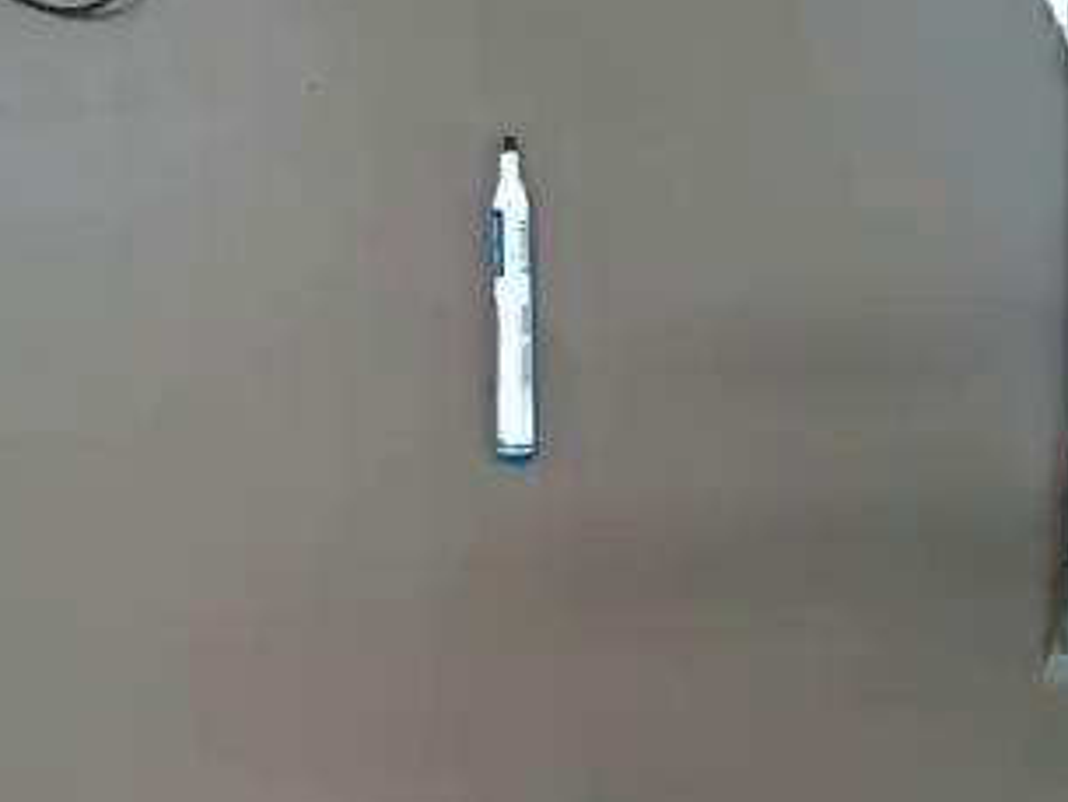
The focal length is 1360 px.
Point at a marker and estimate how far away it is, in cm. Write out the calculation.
Position in the image: (509, 204)
Endpoints: (510, 138), (516, 460)
Span in the image = sqrt((516 - 510)^2 + (460 - 138)^2) = 322 px
Actual span: about 13.5 cm
Depth = focal length * actual span / span in the image = 1360 * 13.5 / 322 = 57.0 cm
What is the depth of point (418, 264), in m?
0.580
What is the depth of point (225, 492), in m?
0.600
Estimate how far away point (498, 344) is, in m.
0.578
